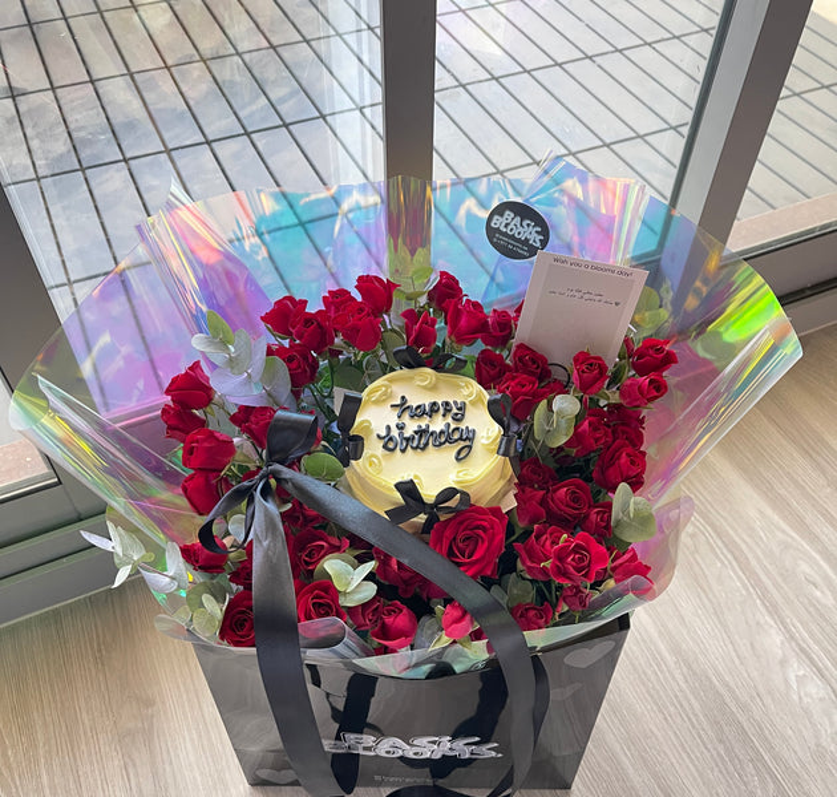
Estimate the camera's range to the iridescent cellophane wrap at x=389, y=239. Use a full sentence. In this image, the depth of the iridescent cellophane wrap at x=389, y=239 is roughly 104.2 cm.
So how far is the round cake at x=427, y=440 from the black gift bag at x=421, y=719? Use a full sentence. The estimated distance from the black gift bag at x=421, y=719 to the round cake at x=427, y=440 is 19.9 cm.
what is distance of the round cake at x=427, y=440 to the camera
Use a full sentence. The photo places the round cake at x=427, y=440 at a depth of 94.7 cm.
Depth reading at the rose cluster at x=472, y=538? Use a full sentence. Along the camera's viewing axis, the rose cluster at x=472, y=538 is 88.2 cm out.
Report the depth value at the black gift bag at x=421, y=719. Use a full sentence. The depth at the black gift bag at x=421, y=719 is 95.8 cm.
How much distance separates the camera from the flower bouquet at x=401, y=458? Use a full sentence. The flower bouquet at x=401, y=458 has a depth from the camera of 93.8 cm.
